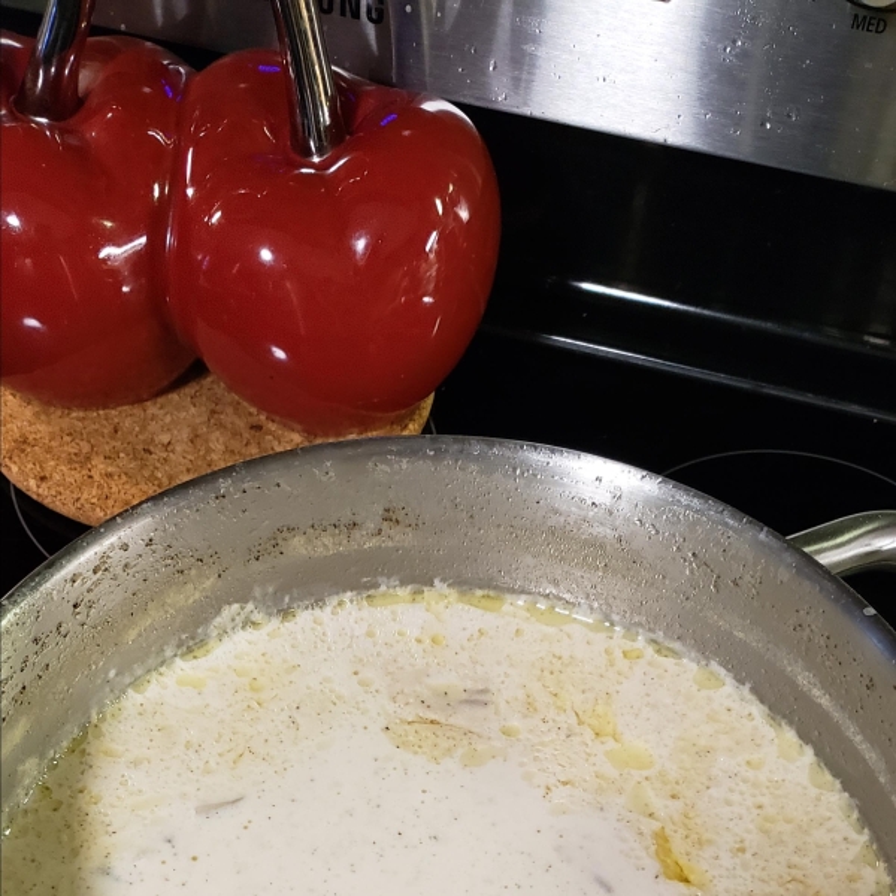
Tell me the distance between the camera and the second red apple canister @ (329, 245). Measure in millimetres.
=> Approximately 595mm.
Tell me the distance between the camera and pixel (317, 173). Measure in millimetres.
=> Approximately 600mm.
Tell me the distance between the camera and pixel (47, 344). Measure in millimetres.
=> Approximately 621mm.
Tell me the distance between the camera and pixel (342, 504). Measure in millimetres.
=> Approximately 605mm.
